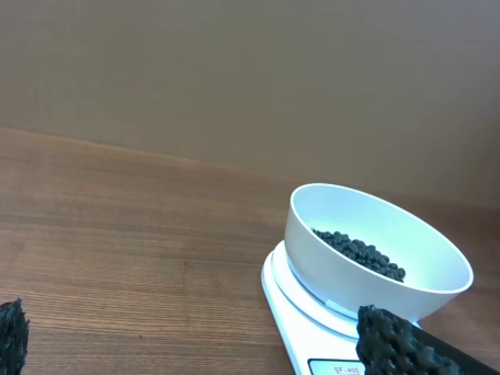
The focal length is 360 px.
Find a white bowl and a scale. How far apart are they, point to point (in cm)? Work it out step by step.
White bowl: at (332, 208), depth ≈ 40.9 cm
Scale: at (317, 329), depth ≈ 31.2 cm
Difference in the image plane ≈ 11.4 cm
Depth difference = 40.9 − 31.2 = 9.7 cm
Distance = √(difference in the image plane² + depth difference²) = √(11.4² + 9.7²) = 15.0 cm
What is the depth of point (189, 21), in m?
0.521
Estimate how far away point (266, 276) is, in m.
0.366
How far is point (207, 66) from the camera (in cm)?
55.8
